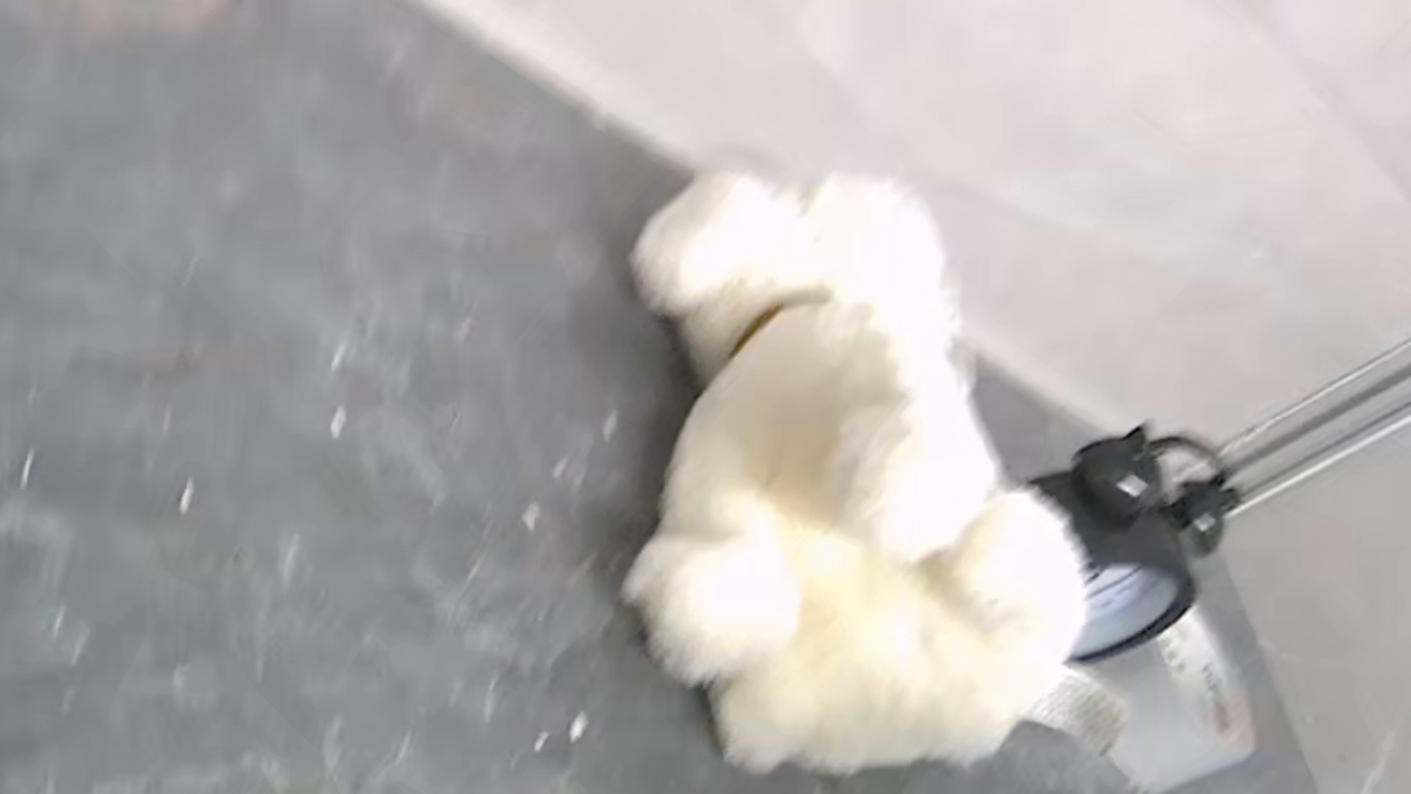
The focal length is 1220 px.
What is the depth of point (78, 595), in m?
0.294
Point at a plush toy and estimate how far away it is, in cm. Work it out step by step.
Position in the image: (803, 310)
Opposite edges: (851, 770), (864, 181)
Size in pixels = √((864 - 851)² + (770 - 181)²) = 589 px
True size ≈ 21.3 cm
Distance = focal length × true size / size in pixels = 1220 × 21.3 / 589 = 44.1 cm
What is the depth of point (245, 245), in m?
0.384
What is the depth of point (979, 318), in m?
0.782
